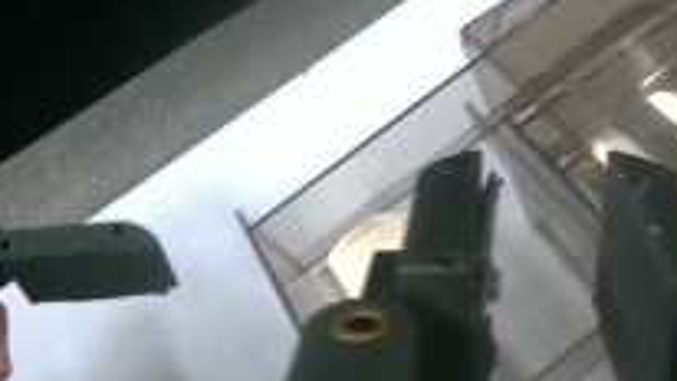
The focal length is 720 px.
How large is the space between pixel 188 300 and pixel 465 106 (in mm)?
167

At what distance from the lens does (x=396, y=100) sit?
0.326 meters

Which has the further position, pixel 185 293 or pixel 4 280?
pixel 185 293

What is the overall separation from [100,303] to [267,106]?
4.51 inches

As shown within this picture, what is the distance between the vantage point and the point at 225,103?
4.061 ft

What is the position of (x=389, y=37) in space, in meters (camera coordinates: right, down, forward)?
(0.026, -0.075, 0.350)

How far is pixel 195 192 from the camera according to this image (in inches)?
13.52

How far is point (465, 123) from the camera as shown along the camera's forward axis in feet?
0.636

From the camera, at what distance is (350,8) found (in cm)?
123.8

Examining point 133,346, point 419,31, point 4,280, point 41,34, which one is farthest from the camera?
point 41,34

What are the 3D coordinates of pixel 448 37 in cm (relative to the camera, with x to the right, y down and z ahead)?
(5.2, -7.2, 33.3)

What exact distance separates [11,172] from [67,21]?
1.133ft

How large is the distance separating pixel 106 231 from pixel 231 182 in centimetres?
14.0

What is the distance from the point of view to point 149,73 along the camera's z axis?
1344 millimetres

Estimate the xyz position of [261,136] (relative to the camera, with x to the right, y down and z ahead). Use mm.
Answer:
(-34, -26, 348)

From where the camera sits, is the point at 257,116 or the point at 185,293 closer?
the point at 185,293

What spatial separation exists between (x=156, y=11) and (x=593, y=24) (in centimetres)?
108.5

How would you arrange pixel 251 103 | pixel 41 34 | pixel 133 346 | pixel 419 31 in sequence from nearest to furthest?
pixel 133 346 < pixel 419 31 < pixel 41 34 < pixel 251 103

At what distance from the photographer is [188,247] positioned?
0.327 metres

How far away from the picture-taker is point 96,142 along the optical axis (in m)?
1.308

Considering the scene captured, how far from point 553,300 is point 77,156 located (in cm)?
118.7

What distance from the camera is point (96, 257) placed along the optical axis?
0.198m
